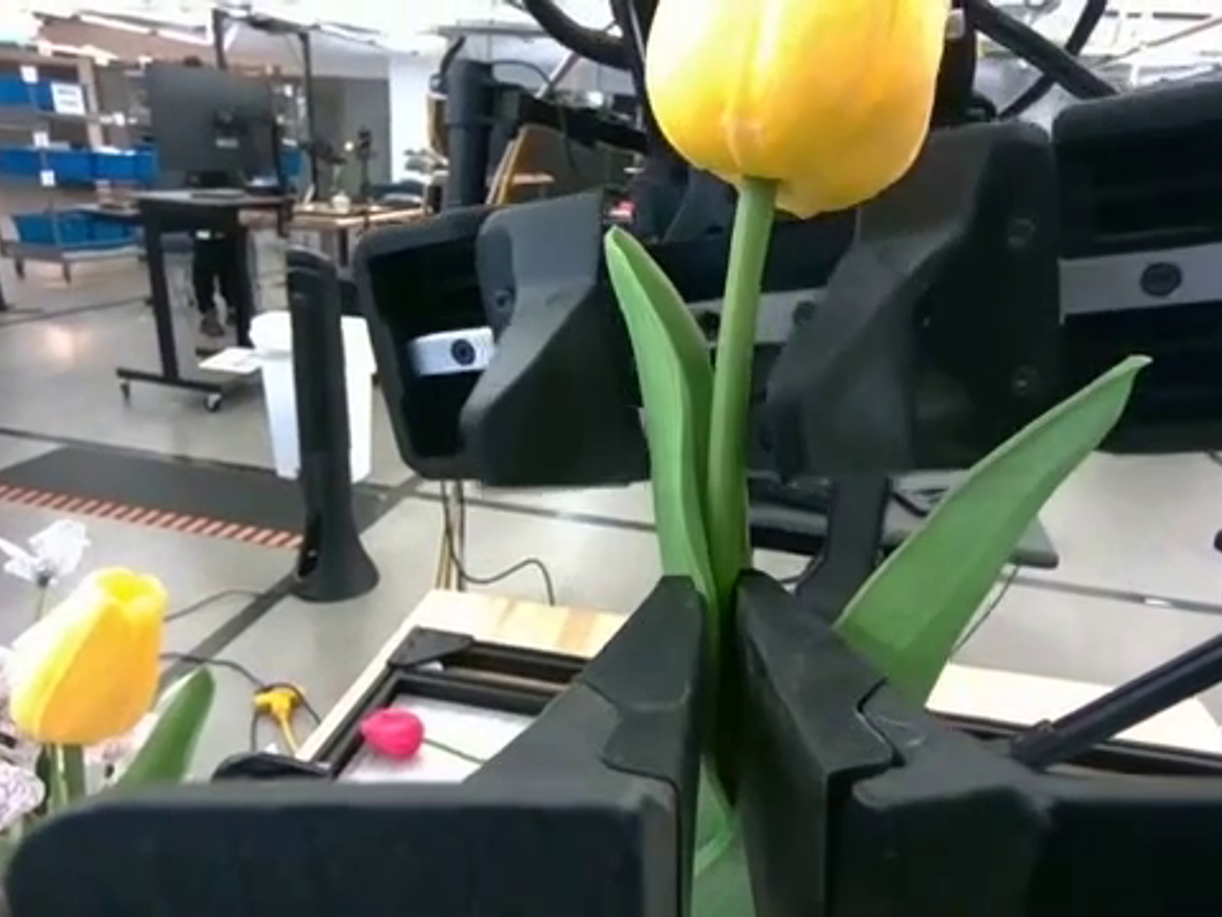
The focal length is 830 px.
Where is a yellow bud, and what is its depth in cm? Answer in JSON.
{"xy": [790, 80], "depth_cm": 9.5}
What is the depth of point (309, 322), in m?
2.45
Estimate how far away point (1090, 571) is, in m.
3.00
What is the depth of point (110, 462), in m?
3.38
